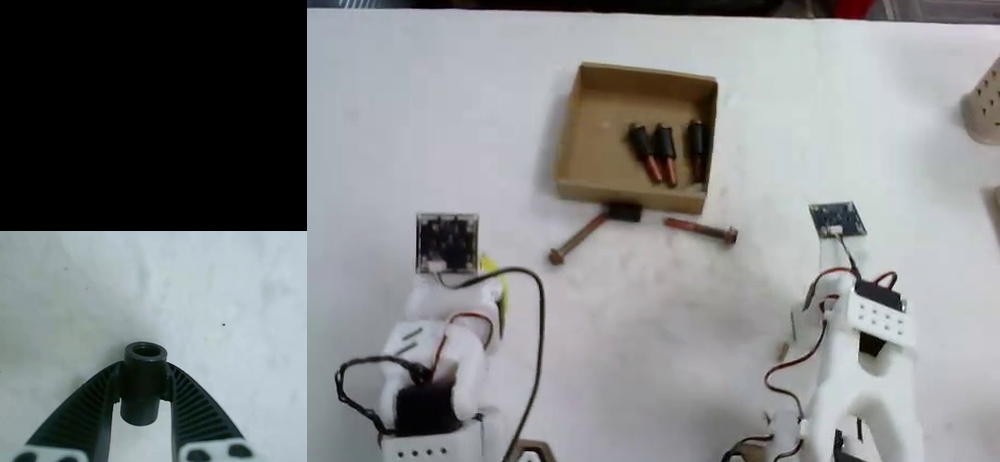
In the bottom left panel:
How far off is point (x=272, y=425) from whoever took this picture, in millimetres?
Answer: approximately 158 millimetres
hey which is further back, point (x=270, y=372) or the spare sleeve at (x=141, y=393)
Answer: point (x=270, y=372)
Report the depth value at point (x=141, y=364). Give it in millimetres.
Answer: approximately 115 millimetres
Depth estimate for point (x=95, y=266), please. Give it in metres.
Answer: approximately 0.124 metres
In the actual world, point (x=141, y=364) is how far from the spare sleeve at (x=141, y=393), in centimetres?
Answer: approximately 1.5 centimetres
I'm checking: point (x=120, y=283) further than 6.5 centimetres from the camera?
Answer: yep
